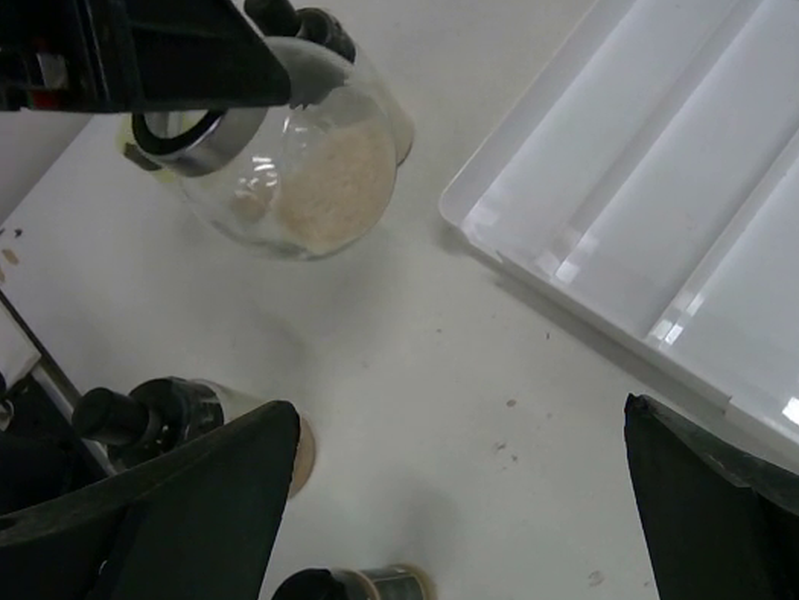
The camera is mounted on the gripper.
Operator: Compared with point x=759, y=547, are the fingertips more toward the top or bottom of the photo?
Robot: The fingertips are closer to the top edge than point x=759, y=547.
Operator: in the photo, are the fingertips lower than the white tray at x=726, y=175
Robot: Yes.
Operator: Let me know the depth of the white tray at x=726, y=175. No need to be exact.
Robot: Roughly 36 centimetres from the viewpoint.
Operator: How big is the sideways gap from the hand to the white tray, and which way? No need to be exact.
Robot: Roughly 16 centimetres to the right.
